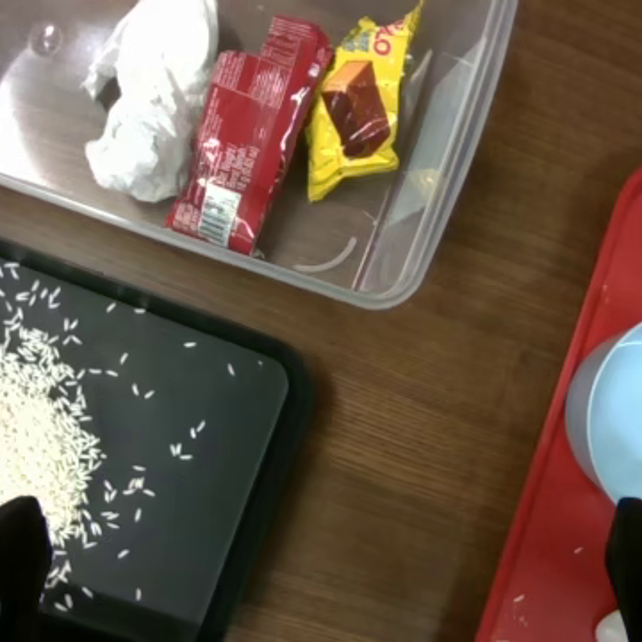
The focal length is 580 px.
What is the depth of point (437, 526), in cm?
32.6
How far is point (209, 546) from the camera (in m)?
0.308
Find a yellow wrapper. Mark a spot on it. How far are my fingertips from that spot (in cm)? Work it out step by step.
Where the fingertips would meet: pixel (327, 527), depth ≈ 9.5 cm
Yellow wrapper: pixel (357, 100), depth ≈ 28.3 cm
Forward = object depth - fingertip depth = 28.3 - 9.5 = 18.8 cm
Right of the fingertips ≈ 1.3 cm
Down from the fingertips ≈ -14.2 cm
Distance = sqrt(forward^2 + right^2 + down^2) = sqrt(18.8^2 + 1.3^2 + (-14.2)^2) = 23.6 cm
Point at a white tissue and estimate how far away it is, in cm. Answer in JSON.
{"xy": [159, 50], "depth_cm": 27.6}
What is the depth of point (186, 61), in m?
0.277
